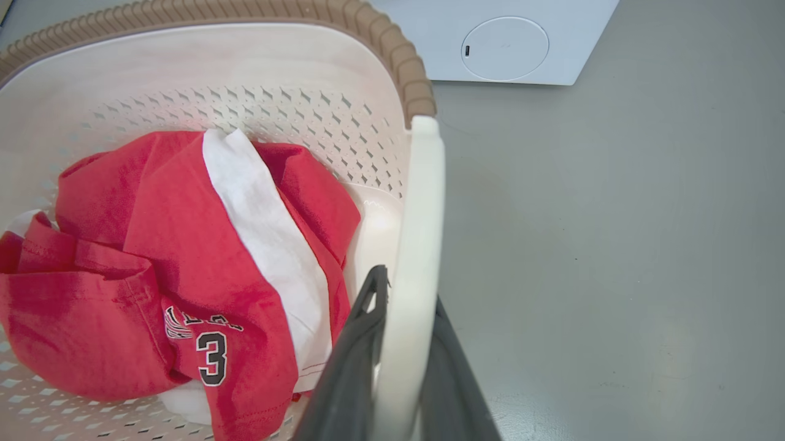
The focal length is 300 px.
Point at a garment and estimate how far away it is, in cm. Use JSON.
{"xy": [181, 288], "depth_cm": 17.5}
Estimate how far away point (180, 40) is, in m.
0.135
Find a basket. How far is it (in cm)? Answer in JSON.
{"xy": [295, 71], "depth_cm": 14.1}
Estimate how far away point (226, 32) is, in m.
0.128
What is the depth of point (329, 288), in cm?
18.4
